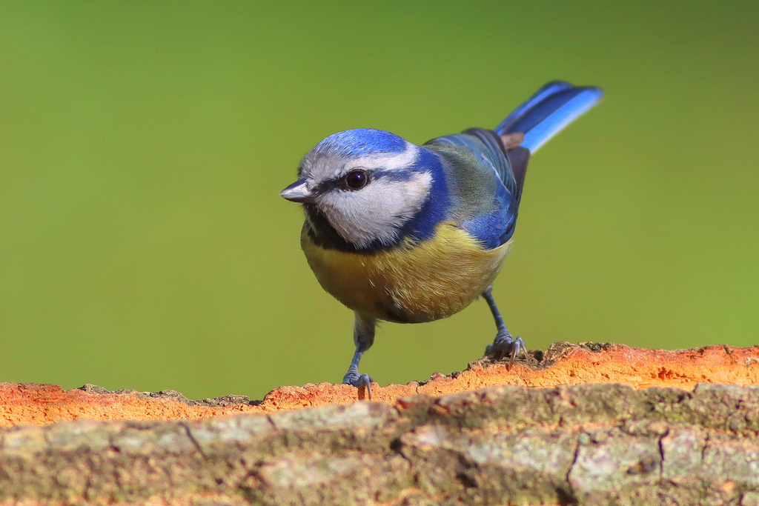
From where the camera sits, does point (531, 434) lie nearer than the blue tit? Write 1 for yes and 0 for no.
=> 1
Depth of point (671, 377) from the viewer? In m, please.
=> 0.170 m
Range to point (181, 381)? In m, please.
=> 0.296 m
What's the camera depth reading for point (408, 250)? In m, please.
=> 0.213 m
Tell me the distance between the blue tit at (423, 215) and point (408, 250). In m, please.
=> 0.008 m
